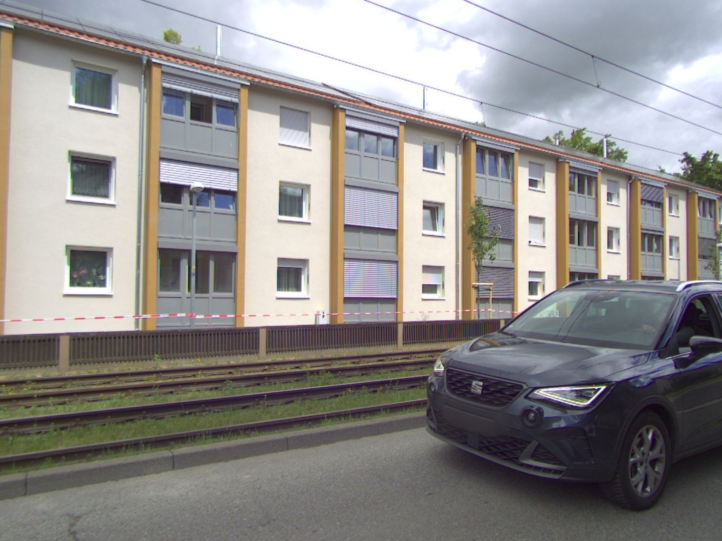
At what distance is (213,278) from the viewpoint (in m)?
17.3

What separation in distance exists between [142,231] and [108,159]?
232cm

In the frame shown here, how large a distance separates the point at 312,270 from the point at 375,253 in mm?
2615

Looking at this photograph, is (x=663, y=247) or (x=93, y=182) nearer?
(x=93, y=182)

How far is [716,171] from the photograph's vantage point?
41373 millimetres

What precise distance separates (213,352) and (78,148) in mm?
8036

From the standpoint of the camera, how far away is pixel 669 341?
3968 mm

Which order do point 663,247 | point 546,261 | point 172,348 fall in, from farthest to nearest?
1. point 663,247
2. point 546,261
3. point 172,348

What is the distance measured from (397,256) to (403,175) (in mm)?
3459

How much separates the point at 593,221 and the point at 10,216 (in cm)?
2651

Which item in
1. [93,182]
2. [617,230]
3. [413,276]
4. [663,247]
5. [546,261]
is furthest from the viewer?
[663,247]

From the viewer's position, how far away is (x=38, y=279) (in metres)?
13.3

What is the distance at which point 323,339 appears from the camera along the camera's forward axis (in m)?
12.0

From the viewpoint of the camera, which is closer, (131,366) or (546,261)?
(131,366)

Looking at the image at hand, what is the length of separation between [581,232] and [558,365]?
85.1 feet

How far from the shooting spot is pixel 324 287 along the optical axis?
18.5 m

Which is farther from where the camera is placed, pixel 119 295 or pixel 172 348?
pixel 119 295

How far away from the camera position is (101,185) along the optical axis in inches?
577

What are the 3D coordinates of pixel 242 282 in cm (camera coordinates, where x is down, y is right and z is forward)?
(37, -400, 1631)

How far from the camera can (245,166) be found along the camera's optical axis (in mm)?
16933

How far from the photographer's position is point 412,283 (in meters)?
21.0

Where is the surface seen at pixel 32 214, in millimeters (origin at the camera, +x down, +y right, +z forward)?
(-1512, -9196, 13255)

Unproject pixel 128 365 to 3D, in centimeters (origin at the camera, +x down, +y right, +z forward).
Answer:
(178, -450, 925)
